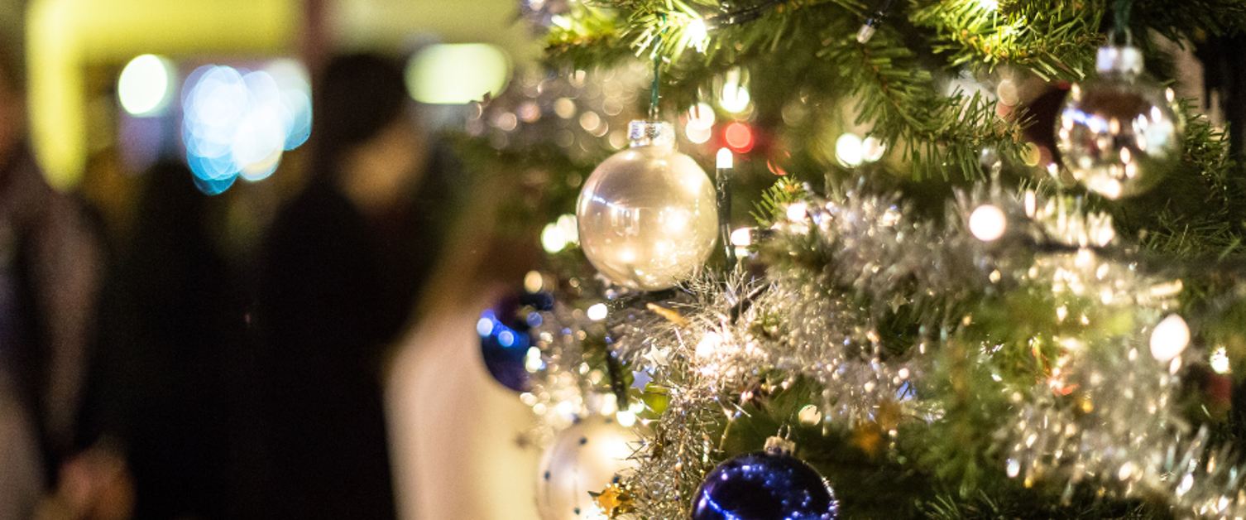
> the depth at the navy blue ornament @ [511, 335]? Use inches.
22.5
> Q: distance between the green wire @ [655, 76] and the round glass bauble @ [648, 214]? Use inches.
2.6
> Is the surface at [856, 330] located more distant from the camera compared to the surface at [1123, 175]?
Yep.
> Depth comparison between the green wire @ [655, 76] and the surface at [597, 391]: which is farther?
surface at [597, 391]
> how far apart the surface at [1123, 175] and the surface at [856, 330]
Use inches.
4.3
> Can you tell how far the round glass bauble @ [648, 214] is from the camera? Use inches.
16.4
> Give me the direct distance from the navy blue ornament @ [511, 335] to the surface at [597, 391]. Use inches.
2.5
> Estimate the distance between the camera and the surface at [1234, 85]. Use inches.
17.8
